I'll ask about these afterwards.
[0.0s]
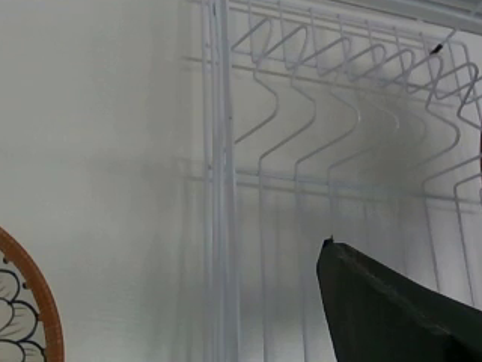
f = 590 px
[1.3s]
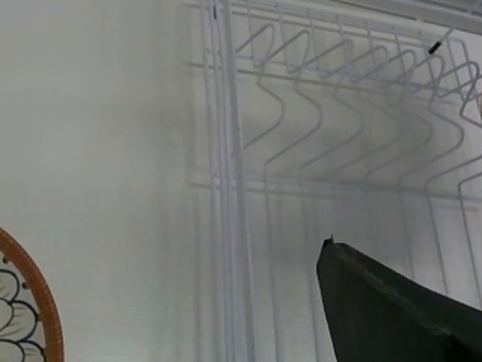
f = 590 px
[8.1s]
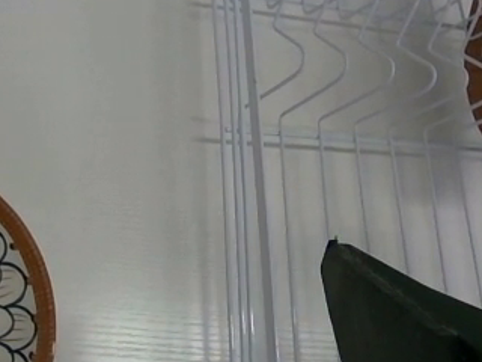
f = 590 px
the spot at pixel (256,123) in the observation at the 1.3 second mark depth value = 50.5 cm
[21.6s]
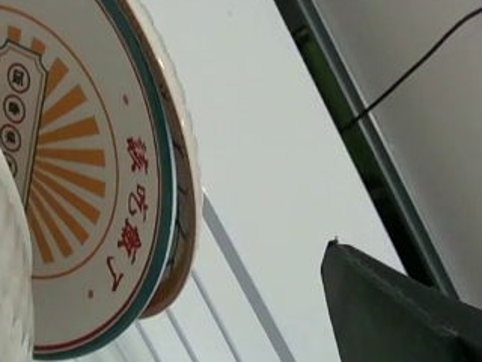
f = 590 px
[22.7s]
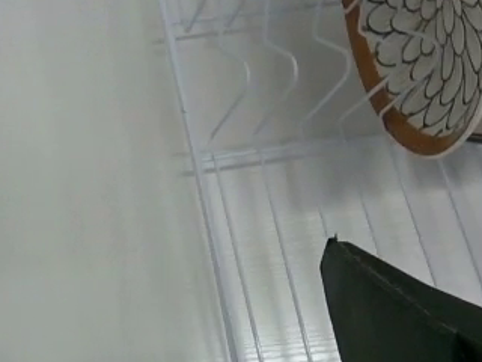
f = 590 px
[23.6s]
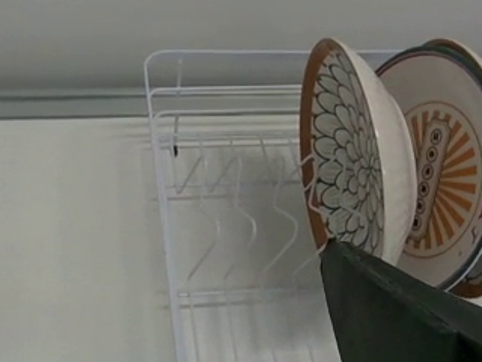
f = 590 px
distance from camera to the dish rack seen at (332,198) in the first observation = 50.3 cm
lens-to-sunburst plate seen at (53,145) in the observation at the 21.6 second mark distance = 23.6 cm
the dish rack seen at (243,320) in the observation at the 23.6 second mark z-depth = 50.7 cm
